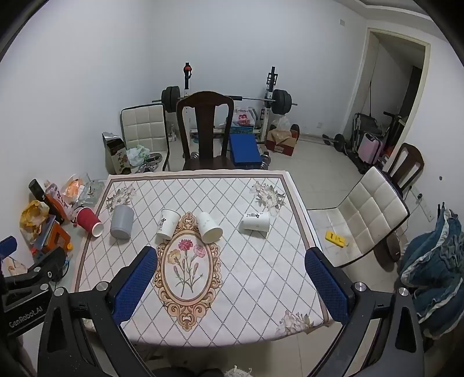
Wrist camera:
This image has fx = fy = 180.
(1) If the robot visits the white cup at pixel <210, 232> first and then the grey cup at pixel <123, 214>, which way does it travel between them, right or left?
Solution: Left.
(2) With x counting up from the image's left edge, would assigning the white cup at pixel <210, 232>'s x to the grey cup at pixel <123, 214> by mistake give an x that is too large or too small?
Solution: Too large.
